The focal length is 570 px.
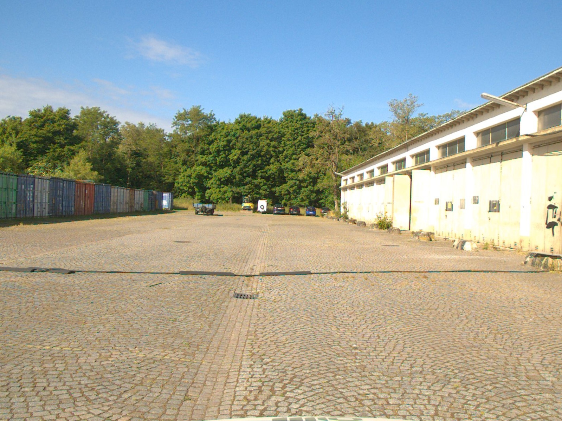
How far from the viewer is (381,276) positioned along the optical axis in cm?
1270

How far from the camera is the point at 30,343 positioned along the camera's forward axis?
19.8ft

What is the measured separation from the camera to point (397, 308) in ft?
28.7

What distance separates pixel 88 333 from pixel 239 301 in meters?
3.31

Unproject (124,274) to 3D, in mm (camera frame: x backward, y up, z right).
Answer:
(-12055, -1294, -3304)

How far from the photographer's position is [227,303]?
9.30 metres

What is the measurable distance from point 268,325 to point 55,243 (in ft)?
47.5

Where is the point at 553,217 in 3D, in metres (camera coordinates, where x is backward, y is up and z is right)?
(-18.53, -0.20, 8.95)

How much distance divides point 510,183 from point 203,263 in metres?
13.2

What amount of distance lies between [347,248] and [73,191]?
28.0m

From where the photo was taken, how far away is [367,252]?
63.1 feet

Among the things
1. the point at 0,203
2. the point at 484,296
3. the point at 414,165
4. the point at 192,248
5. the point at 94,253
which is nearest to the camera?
the point at 484,296

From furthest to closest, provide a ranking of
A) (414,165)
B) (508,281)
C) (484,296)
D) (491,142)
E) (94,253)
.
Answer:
(414,165) > (491,142) > (94,253) > (508,281) > (484,296)

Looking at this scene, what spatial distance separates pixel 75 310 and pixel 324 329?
356 cm

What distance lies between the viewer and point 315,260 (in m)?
16.2

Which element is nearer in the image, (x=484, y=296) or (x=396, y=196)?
(x=484, y=296)

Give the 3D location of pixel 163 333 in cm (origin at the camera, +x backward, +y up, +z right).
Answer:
(-690, -142, -142)

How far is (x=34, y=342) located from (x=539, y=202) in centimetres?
1787

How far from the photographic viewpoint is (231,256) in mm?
17421

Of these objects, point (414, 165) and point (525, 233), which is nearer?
point (525, 233)

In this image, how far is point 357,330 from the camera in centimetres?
731

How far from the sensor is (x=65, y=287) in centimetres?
1000

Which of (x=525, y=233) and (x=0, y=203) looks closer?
(x=525, y=233)
